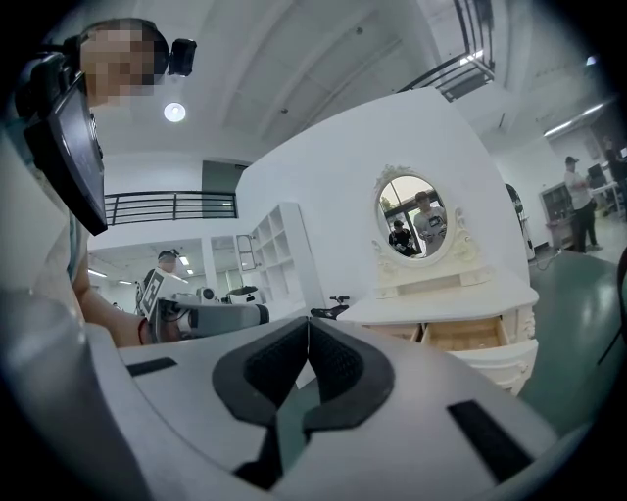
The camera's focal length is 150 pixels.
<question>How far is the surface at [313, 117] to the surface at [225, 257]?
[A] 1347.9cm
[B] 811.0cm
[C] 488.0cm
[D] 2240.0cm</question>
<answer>C</answer>
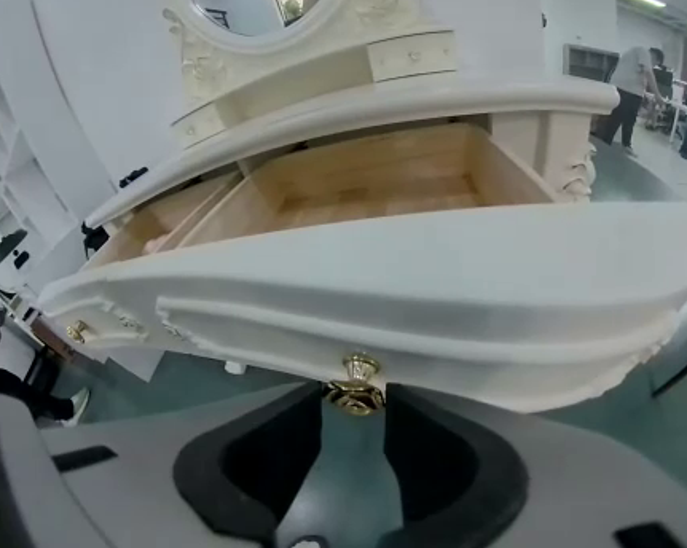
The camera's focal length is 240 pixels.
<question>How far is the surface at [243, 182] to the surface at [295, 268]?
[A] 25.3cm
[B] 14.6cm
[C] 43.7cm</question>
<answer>A</answer>
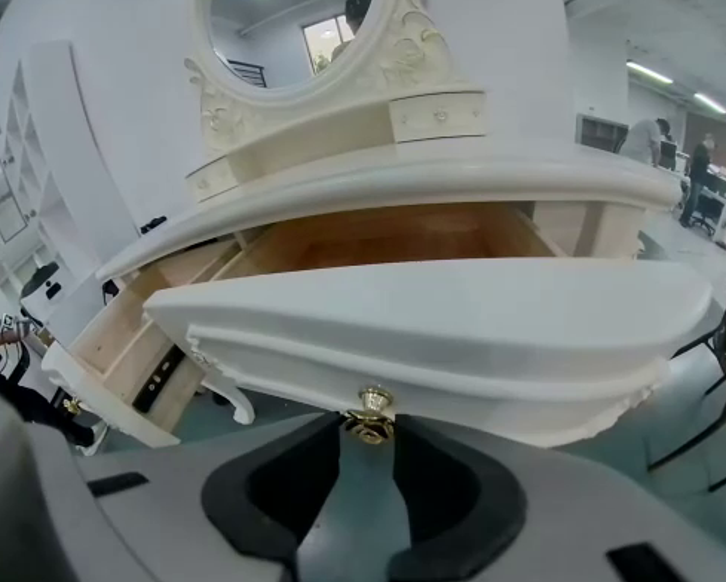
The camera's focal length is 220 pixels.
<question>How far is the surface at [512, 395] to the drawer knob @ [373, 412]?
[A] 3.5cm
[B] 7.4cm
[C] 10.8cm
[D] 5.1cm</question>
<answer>B</answer>
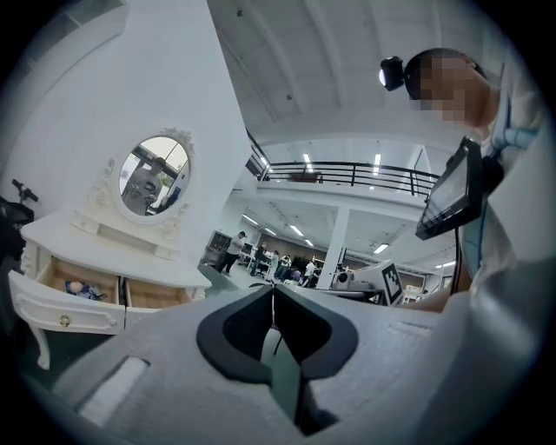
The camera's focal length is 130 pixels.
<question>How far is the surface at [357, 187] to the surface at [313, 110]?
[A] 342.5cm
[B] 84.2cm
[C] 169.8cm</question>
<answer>A</answer>
